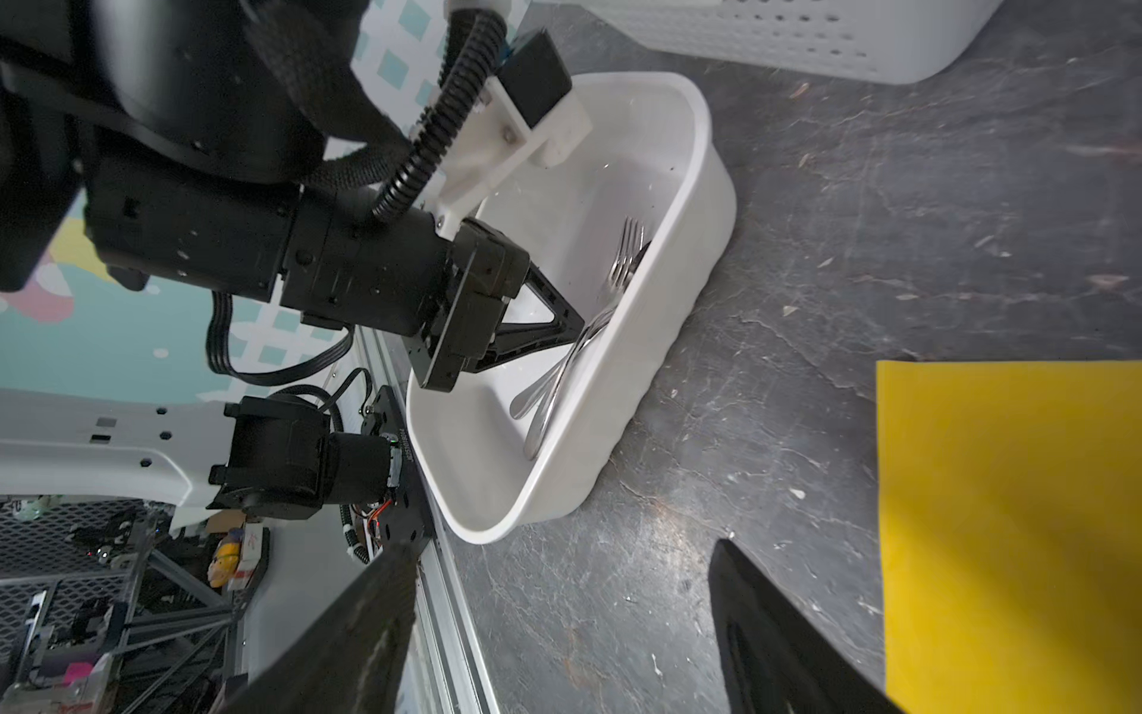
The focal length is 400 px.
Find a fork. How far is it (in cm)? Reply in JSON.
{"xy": [632, 246], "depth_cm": 26.2}
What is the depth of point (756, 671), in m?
0.078
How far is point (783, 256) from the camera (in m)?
0.195
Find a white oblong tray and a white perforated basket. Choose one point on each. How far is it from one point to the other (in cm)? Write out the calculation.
White oblong tray: pixel (644, 169), depth ≈ 26.6 cm
White perforated basket: pixel (878, 40), depth ≈ 14.5 cm
Gap in the image plane ≈ 6.0 cm
Depth gap = 26.6 - 14.5 = 12.1 cm
Total distance = √(gap in the image plane² + depth gap²) = √(6.0² + 12.1²) = 13.5 cm
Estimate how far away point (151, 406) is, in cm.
28.3
